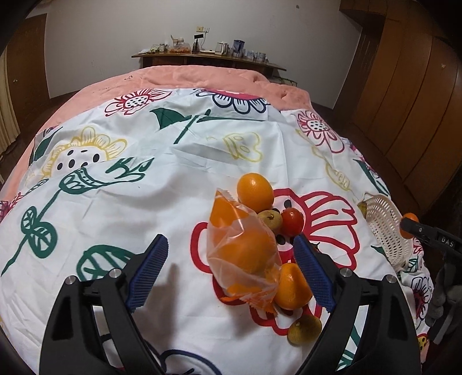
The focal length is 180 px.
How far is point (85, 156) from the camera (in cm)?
29.0
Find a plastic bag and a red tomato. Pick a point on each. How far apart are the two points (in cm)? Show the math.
Plastic bag: pixel (242, 254), depth ≈ 9.0 cm
Red tomato: pixel (292, 218), depth ≈ 17.0 cm
Difference across the image ≈ 5.7 cm
Depth difference = 17.0 - 9.0 = 8.0 cm
Distance = √(difference across the image² + depth difference²) = √(5.7² + 8.0²) = 9.8 cm
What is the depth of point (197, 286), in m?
0.12
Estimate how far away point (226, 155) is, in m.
0.23
